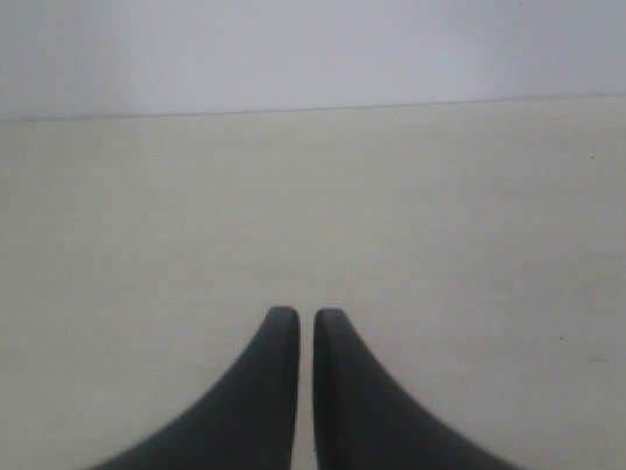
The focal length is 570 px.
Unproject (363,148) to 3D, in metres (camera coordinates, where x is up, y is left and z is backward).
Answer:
(0.086, -0.050, -0.567)

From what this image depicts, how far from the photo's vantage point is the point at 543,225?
0.444 m

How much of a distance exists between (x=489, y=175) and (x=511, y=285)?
5.79 inches

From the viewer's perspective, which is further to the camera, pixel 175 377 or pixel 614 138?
pixel 614 138

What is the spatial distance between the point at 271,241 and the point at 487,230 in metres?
0.168

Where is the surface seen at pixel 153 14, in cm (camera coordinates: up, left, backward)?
(22.3, 16.1, -57.7)

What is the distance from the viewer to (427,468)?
62mm

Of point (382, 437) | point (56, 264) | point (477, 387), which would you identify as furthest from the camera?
point (56, 264)

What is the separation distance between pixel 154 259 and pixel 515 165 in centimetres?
32.6

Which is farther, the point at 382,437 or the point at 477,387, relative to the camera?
the point at 477,387

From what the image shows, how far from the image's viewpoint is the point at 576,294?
380 millimetres

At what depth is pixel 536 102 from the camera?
627 mm

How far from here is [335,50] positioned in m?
0.598

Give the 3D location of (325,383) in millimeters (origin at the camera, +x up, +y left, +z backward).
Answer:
(-23, -2, -92)

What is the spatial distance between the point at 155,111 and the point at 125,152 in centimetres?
7.5

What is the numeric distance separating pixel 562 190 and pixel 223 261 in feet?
0.940

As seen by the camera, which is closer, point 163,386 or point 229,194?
point 163,386

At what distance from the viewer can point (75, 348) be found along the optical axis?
1.218 feet

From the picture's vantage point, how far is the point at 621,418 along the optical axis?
0.304m

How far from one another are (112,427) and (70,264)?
16.7cm

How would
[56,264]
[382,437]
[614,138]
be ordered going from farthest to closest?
[614,138] → [56,264] → [382,437]

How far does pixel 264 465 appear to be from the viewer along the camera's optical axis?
6.2cm

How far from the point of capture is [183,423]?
0.071m
